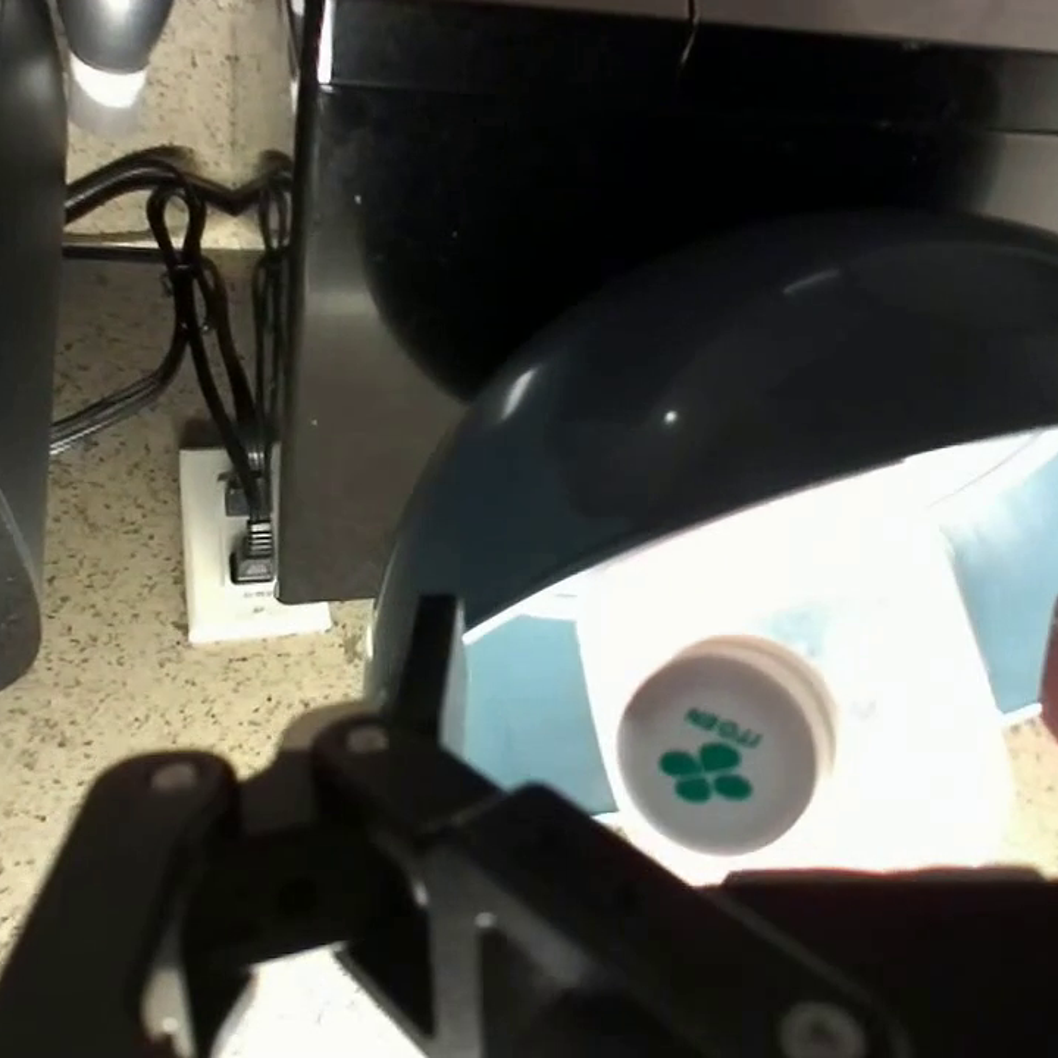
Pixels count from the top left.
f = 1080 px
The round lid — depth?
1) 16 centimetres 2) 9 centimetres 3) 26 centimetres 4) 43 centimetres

1)

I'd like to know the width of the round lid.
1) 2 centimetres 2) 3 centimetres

2)

